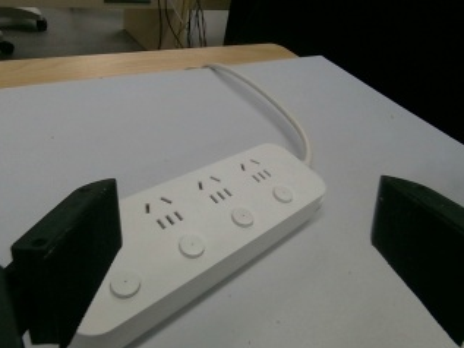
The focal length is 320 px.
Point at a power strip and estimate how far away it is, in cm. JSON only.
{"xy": [201, 222], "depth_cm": 19.5}
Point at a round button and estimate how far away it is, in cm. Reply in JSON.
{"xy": [123, 280], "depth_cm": 15.8}
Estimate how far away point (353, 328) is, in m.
0.201
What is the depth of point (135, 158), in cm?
26.7
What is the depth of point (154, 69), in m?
0.420
